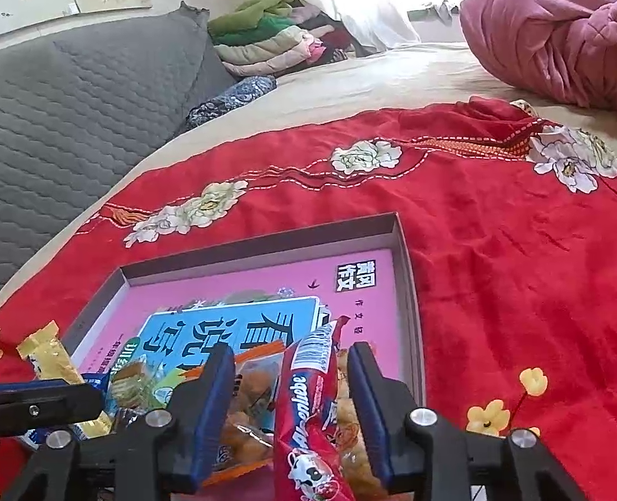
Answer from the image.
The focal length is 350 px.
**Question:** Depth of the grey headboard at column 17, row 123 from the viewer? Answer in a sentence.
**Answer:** The depth is 59.6 centimetres.

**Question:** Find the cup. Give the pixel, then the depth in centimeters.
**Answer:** I can't find the cup in this picture.

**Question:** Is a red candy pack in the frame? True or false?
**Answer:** True.

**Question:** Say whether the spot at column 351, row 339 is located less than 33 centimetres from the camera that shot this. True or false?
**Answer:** True.

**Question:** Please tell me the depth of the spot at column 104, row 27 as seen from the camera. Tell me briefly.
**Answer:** Close to 91.7 centimetres.

